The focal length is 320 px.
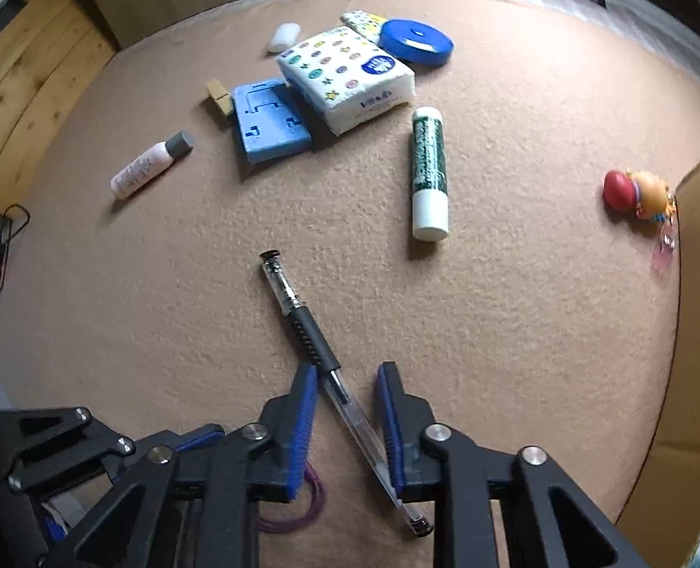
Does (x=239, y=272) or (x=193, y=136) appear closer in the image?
(x=239, y=272)

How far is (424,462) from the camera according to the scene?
0.218 ft

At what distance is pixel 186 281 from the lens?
15.1 cm

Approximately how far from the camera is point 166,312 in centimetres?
15.0

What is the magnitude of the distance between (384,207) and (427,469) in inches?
4.23

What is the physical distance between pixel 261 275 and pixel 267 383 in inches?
1.93

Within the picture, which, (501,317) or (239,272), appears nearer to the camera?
(501,317)

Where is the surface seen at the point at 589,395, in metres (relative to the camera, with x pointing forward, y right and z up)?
(0.098, 0.099, -0.046)

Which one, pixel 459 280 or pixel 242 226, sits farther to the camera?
pixel 242 226

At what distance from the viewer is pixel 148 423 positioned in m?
0.14

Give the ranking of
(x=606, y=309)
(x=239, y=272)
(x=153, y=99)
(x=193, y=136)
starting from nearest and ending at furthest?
(x=606, y=309) < (x=239, y=272) < (x=193, y=136) < (x=153, y=99)

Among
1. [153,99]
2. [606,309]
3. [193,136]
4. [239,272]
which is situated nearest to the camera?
[606,309]

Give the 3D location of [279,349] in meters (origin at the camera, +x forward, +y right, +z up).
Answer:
(0.131, -0.030, -0.028)

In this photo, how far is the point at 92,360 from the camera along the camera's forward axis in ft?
0.52

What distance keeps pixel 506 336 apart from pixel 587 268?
51 millimetres

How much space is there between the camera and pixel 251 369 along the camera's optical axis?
0.13 meters

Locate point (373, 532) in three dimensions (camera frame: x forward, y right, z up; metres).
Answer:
(0.102, 0.010, -0.103)

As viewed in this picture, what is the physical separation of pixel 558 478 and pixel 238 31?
0.38 metres

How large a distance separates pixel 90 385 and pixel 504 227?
0.26m

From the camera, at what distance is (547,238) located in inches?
4.67

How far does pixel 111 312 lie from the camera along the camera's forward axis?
0.528 feet

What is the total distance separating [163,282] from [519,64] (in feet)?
0.84

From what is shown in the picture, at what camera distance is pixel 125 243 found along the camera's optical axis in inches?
6.82
